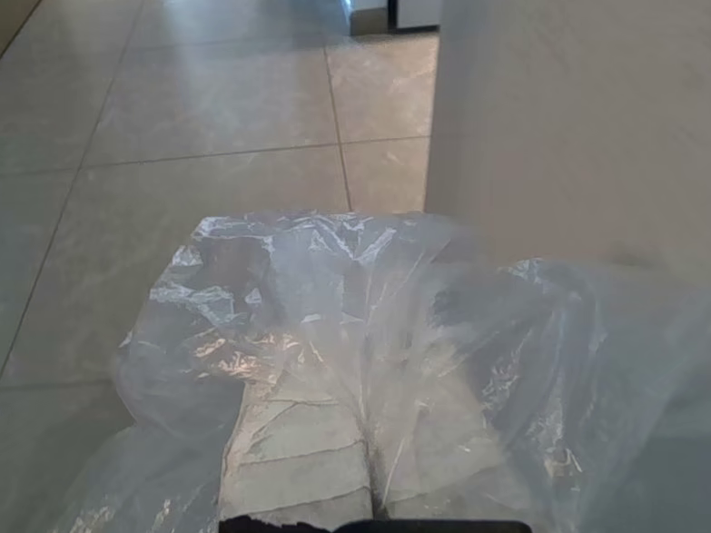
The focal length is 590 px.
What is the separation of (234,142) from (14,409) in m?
0.773

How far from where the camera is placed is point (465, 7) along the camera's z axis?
49.0cm

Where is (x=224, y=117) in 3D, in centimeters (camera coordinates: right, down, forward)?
(-33.1, -37.3, 146.4)

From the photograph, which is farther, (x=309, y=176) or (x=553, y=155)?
(x=309, y=176)

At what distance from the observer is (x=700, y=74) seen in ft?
0.714

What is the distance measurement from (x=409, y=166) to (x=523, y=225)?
3.026 ft

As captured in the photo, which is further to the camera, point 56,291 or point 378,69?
point 378,69

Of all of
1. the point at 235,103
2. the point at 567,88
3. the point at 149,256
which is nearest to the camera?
the point at 567,88

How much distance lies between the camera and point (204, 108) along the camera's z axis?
1496 millimetres

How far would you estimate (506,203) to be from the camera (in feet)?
1.414

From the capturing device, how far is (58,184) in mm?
1271

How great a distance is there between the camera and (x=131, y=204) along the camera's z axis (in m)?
1.218

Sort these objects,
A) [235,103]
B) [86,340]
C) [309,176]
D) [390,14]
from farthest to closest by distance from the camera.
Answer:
[390,14] → [235,103] → [309,176] → [86,340]

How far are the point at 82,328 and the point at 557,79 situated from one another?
0.891 meters

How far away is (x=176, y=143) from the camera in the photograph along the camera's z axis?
1.386 meters

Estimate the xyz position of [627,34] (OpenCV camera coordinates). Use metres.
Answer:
(0.112, -0.097, 0.261)

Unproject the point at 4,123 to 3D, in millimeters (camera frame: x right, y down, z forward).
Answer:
(-925, -377, 1467)

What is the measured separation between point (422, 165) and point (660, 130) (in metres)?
1.067

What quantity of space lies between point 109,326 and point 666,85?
3.067ft

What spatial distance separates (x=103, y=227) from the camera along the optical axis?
3.821 ft

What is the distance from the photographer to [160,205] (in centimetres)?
121.2

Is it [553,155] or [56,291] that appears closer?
[553,155]

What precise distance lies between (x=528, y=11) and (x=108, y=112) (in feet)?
4.554
